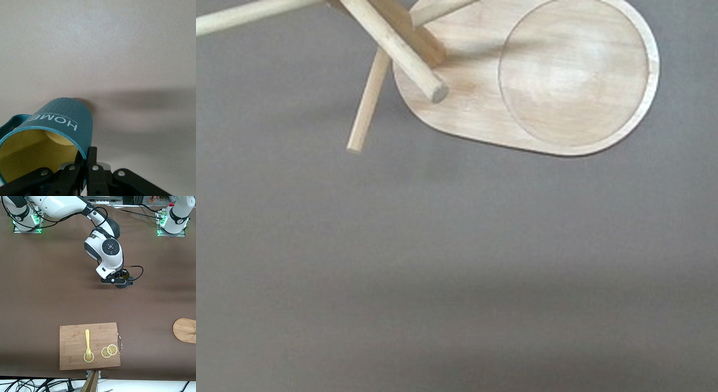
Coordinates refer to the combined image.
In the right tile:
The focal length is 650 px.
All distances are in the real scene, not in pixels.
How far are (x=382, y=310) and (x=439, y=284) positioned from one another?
0.059 meters

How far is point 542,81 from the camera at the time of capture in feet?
1.745

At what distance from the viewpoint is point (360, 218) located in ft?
1.873

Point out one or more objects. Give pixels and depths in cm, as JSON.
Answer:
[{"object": "rack", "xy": [555, 69], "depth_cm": 52.9}]

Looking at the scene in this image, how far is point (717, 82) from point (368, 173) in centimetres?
29.4

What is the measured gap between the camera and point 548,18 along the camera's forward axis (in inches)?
20.79

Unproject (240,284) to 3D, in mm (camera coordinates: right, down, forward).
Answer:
(-202, 83, 594)

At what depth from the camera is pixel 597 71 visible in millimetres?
524

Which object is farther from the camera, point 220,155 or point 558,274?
point 220,155

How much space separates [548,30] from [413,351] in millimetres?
296

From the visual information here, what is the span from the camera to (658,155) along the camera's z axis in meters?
0.526

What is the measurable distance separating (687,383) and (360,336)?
28.3cm

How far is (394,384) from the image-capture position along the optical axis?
1.885ft

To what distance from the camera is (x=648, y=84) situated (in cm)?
51.7

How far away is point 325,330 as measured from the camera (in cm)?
58.3

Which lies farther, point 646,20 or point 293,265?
point 293,265

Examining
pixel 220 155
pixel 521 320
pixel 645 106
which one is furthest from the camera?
pixel 220 155

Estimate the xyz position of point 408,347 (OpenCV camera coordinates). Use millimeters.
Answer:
(-43, 135, 570)
